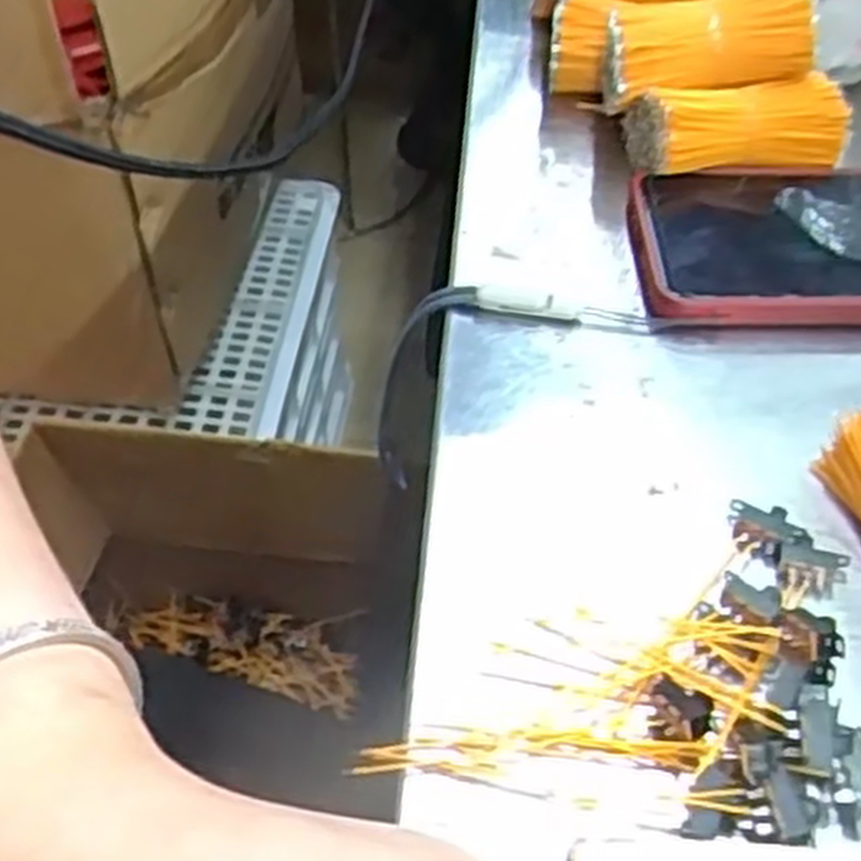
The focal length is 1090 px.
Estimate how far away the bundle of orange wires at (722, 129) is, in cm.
43.9
